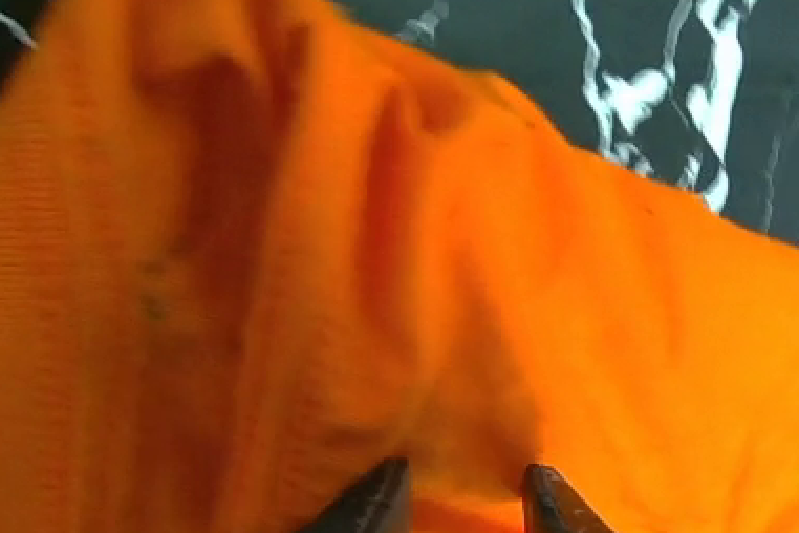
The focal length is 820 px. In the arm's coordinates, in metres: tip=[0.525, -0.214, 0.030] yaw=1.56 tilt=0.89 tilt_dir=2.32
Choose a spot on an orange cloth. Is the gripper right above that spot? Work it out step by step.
Orange cloth: pixel (246, 250)
Going straight down, the gripper lands at: (452, 481)
Offset right in the picture ~ -0.037 m
Offset up in the picture ~ 0.046 m
Picture right, in the arm's axes = (cos(yaw), sin(yaw)) = (cos(1.56), sin(1.56)) = (0.011, 1.000)
Picture up, in the arm's axes = (-sin(yaw), cos(yaw)) = (-1.000, 0.011)
Move = offset right * picture right + offset up * picture up = -0.037 * (0.011, 1.000) + 0.046 * (-1.000, 0.011) = (-0.046, -0.036) m
New position = tip + move = (0.525, -0.214) + (-0.046, -0.036) = (0.479, -0.250) m
Distance to move = sqrt((-0.046)**2 + (-0.036)**2) = 0.058 m
Lined up (within 0.02 m)? 0.058 >= 0.02, so no
